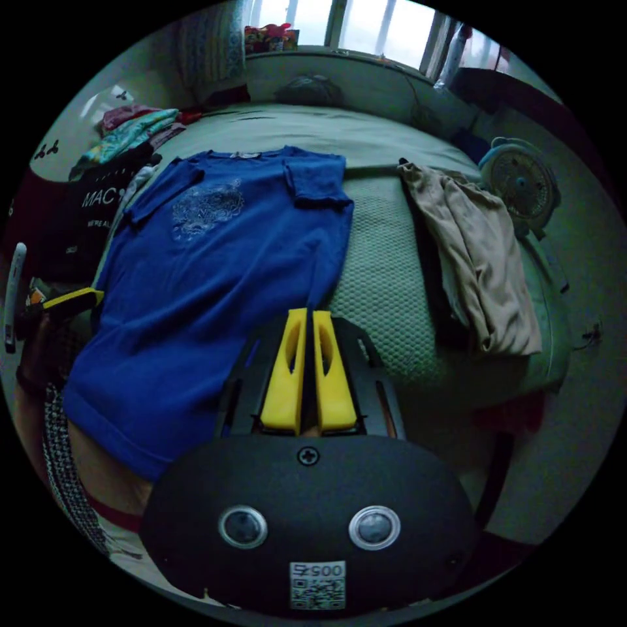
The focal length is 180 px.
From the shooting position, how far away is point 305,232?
0.23 m

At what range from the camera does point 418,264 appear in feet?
0.73

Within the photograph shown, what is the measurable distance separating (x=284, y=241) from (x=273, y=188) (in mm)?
119

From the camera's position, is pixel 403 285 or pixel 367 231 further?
pixel 367 231

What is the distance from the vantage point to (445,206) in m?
0.21

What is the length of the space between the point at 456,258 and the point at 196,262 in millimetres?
317

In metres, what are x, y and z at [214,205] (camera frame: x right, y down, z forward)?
(-0.163, -0.179, 0.233)

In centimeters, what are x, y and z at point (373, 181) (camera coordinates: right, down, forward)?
(10.9, -26.0, 28.2)

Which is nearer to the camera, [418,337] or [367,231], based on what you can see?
[418,337]

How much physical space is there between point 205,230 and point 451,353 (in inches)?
14.52

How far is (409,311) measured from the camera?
197 millimetres

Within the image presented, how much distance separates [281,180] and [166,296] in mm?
248

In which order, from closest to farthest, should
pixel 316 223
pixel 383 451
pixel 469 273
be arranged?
1. pixel 383 451
2. pixel 469 273
3. pixel 316 223

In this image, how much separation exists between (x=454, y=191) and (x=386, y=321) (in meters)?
0.26

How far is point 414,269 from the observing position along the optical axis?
219mm

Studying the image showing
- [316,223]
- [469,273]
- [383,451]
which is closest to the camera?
[383,451]

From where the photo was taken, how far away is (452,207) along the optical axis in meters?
0.20

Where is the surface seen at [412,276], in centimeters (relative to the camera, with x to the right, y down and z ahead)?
(12.4, -5.3, 21.4)

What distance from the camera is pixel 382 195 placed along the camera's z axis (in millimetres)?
267

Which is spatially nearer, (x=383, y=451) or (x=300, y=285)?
(x=383, y=451)

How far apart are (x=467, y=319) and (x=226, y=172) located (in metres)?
0.45

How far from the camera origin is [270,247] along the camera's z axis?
8.27 inches

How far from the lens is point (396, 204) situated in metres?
0.26
